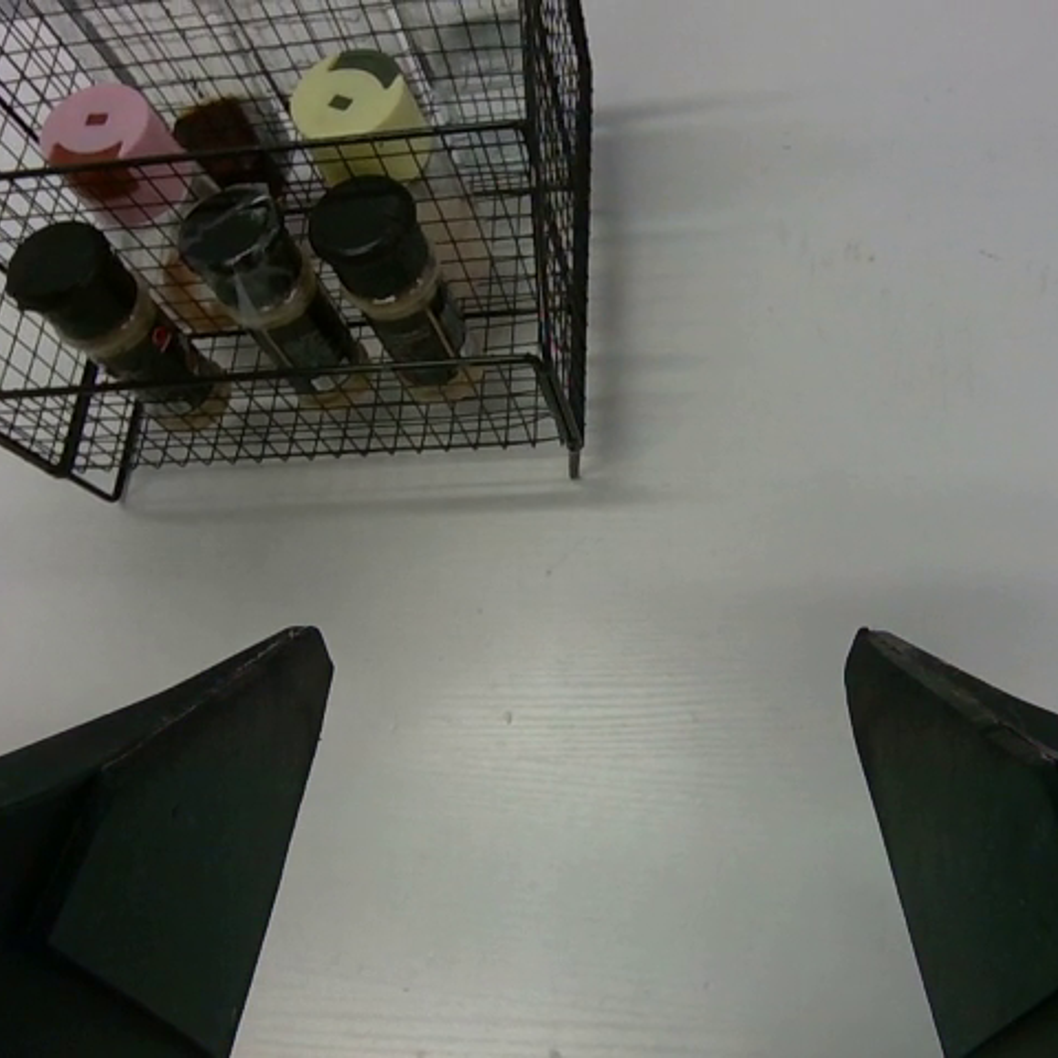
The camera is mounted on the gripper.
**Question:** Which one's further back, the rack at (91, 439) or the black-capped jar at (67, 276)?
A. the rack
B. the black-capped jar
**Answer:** A.

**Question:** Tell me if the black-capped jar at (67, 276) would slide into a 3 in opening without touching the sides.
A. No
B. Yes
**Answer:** B.

